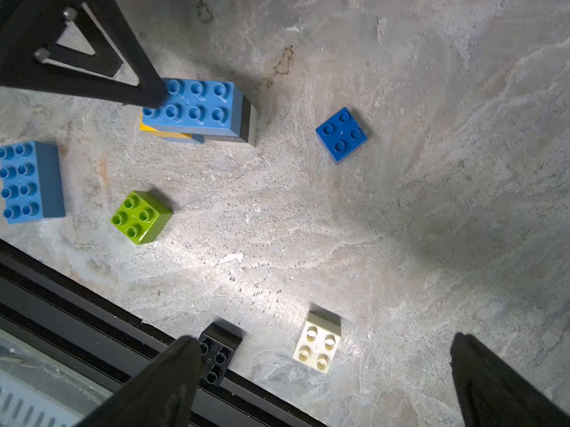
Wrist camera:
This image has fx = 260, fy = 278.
Someone faces the lens and wants the black brick at (217,353). Starting from the white brick at (317,343), which way should they reach, their right or left?

right

If the white brick at (317,343) stays put and the black brick at (217,353) is nudged sideways toward it, is the black brick at (217,353) nudged left or right?

right

